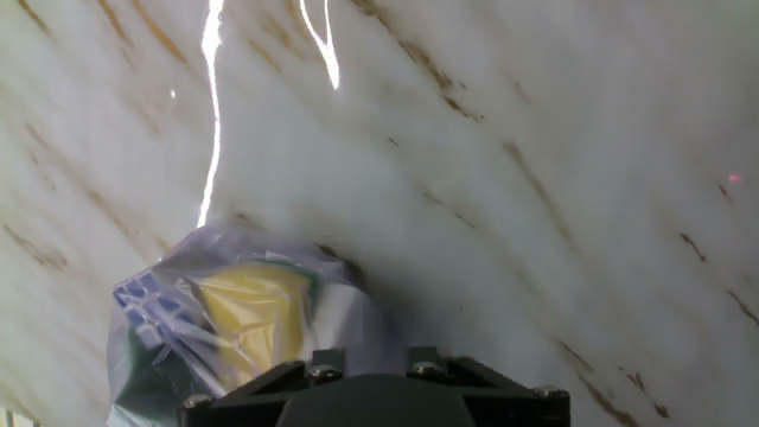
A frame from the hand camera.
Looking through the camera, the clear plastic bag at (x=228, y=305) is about 14.0 inches away.
